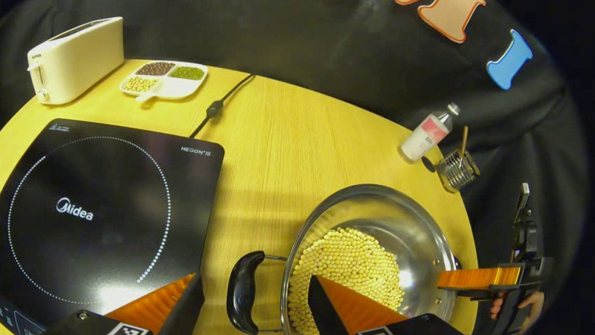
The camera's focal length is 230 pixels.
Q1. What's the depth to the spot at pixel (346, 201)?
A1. Roughly 24.1cm

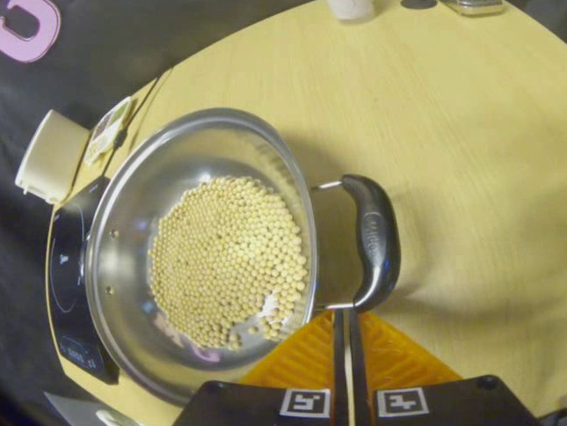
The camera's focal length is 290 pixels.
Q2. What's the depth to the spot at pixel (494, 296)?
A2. Roughly 14.1cm

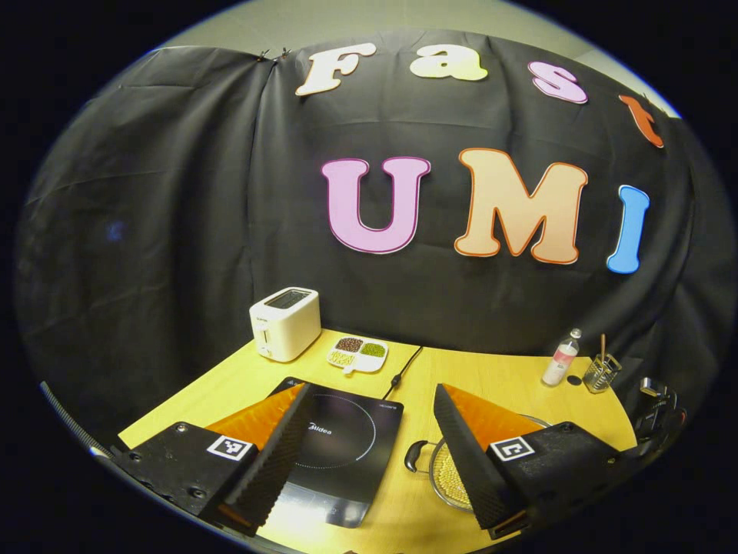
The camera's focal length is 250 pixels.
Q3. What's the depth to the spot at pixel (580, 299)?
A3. Roughly 50.2cm

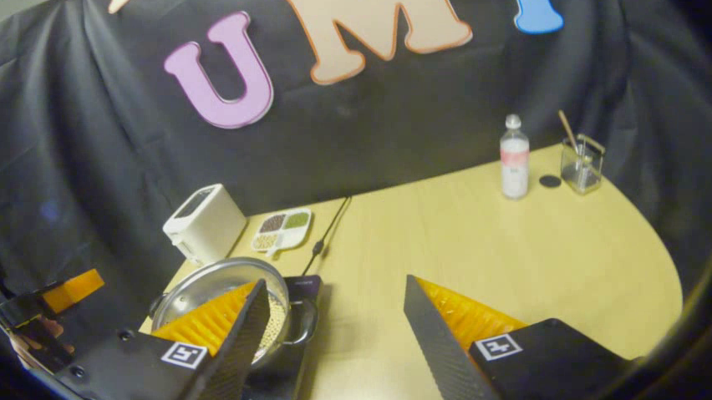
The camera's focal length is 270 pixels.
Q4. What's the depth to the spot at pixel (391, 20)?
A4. Roughly 42.0cm

